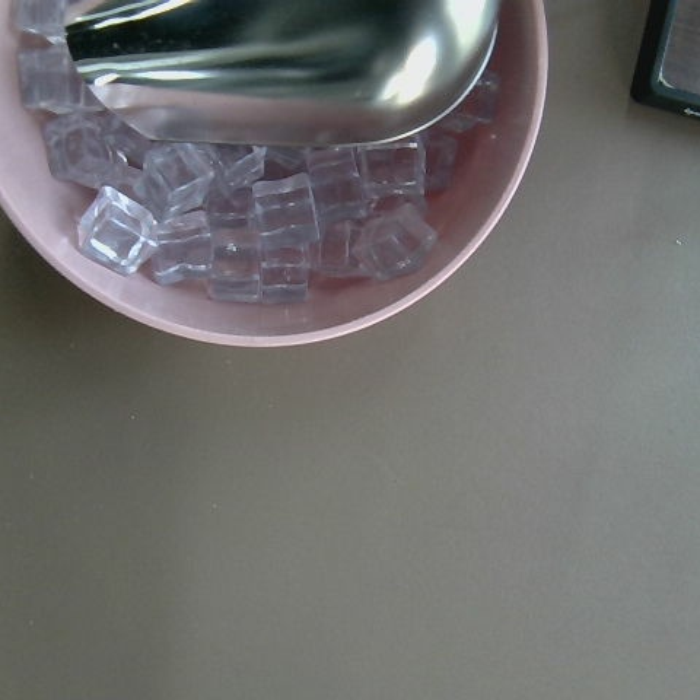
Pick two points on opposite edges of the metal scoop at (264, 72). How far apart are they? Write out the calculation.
True size ≈ 14.2 cm
Edges: (80, 72), (479, 72)
Size in pixels = 479 − 80 = 399 px
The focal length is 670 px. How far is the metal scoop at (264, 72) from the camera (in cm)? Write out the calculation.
Distance from the camera = focal length × true size / size in pixels = 670 × 14.2 / 399 = 23.8 cm
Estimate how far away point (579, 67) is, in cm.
34.0
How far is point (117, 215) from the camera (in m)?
0.26
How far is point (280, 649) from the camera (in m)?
0.34
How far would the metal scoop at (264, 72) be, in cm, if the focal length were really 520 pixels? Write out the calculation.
Distance from the camera = focal length × true size / size in pixels = 520 × 14.2 / 399 = 18.5 cm
